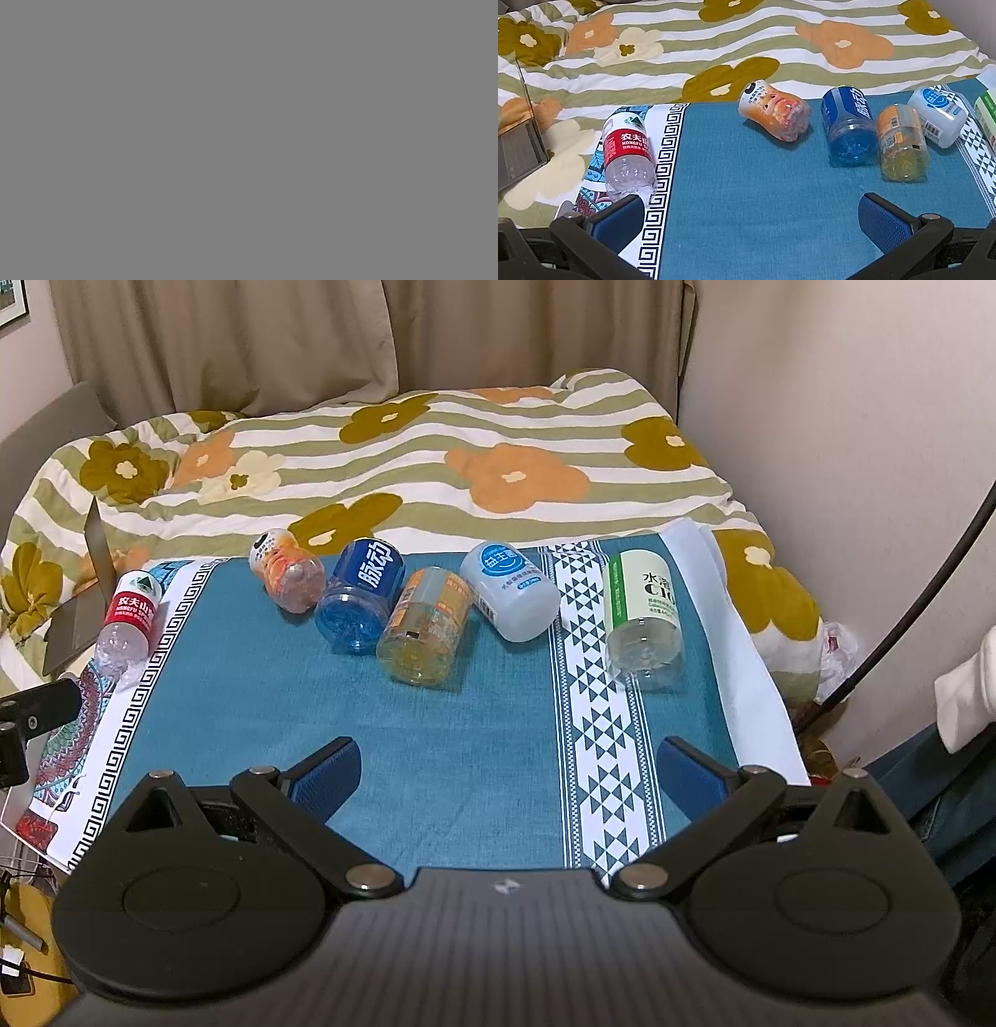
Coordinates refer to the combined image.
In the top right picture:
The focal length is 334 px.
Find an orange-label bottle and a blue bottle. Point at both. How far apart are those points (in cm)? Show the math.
Orange-label bottle: pixel (776, 112), depth ≈ 41.3 cm
Blue bottle: pixel (848, 127), depth ≈ 37.3 cm
Offset across the image ≈ 8.3 cm
Depth offset = 41.3 − 37.3 = 4.0 cm
Straight-line distance = √(offset across the image² + depth offset²) = √(8.3² + 4.0²) = 9.2 cm
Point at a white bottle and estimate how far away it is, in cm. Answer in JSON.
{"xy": [939, 115], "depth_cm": 38.0}
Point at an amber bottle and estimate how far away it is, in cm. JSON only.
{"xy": [903, 143], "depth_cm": 34.8}
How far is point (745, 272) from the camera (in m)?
0.32
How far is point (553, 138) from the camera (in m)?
0.77
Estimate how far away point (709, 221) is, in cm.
36.5
